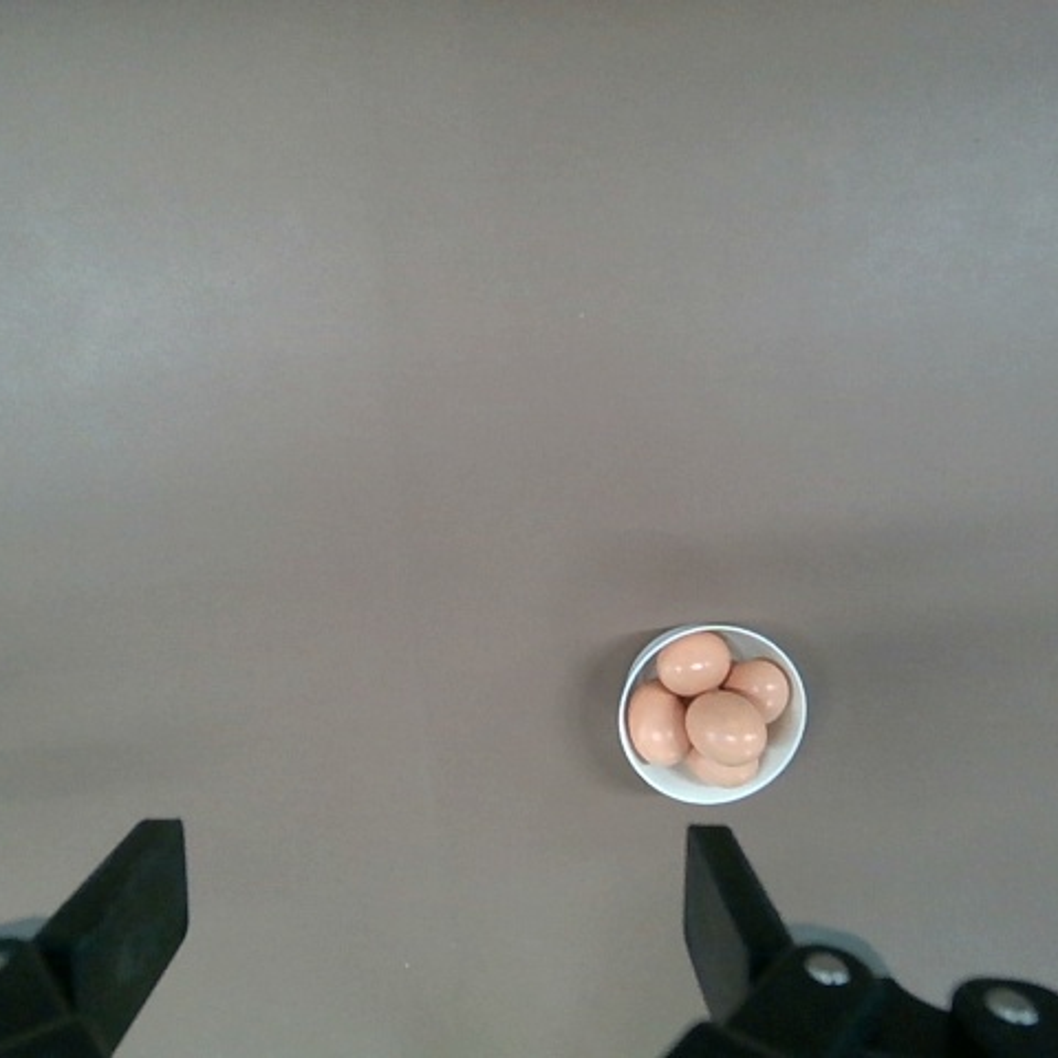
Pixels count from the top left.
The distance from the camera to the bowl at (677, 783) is 21.5 in.
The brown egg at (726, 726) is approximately 1.8 in in width.
